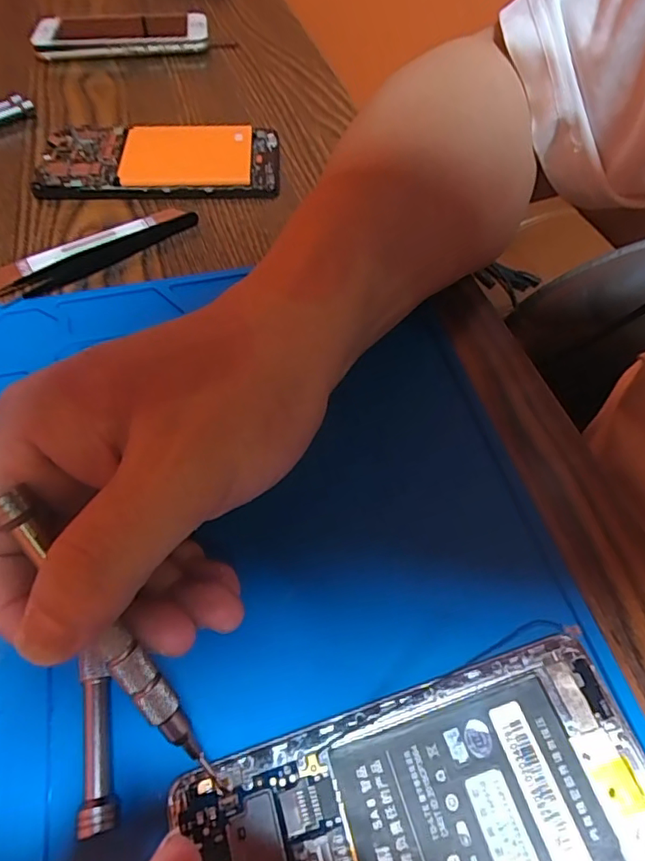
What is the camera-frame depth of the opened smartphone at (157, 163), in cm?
34.5
